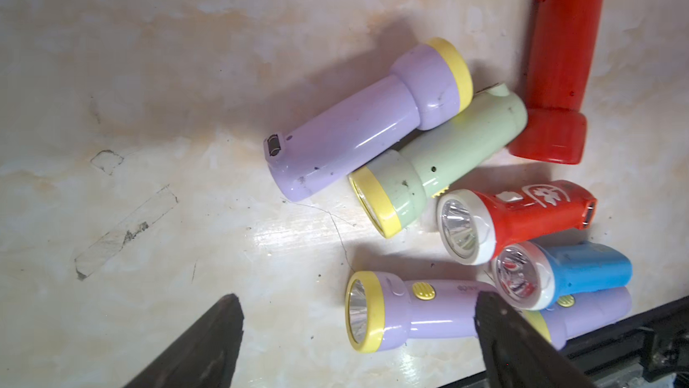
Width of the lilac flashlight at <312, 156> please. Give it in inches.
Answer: 1.3
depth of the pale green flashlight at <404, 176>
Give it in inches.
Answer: 6.2
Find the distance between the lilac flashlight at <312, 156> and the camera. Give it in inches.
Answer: 5.8
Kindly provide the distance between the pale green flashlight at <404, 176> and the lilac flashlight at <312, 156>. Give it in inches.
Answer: 2.0
